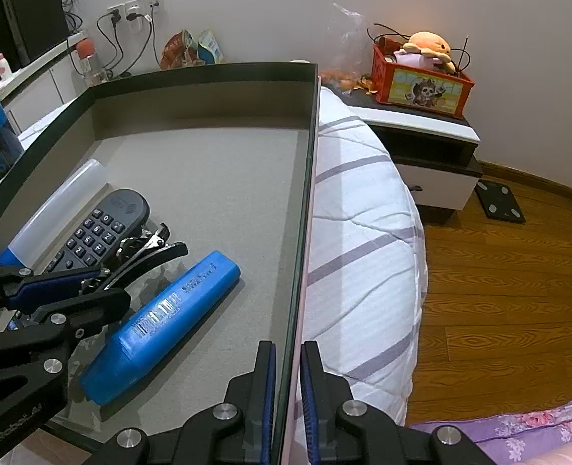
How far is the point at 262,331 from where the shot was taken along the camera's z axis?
0.498ft

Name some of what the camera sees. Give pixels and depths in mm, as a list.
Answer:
- striped white cover (364, 241): 191 mm

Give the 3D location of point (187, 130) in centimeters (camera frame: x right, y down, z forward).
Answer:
(-9.2, -9.8, 27.3)

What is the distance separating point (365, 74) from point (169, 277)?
3.877 ft

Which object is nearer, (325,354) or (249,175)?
(325,354)

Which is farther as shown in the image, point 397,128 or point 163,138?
point 397,128

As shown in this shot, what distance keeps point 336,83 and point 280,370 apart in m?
1.093

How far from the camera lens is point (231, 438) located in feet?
0.215

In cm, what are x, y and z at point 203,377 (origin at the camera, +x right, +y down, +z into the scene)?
(-4.0, 6.9, 13.6)

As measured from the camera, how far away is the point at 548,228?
1196 millimetres

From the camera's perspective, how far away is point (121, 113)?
0.278m

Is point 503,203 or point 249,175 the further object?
point 503,203

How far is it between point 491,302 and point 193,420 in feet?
3.869

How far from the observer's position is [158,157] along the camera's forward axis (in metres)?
0.248

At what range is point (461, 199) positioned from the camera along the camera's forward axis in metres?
1.067

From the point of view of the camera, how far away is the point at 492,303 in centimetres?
93.3

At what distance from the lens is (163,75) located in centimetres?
25.3

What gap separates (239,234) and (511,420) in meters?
0.656
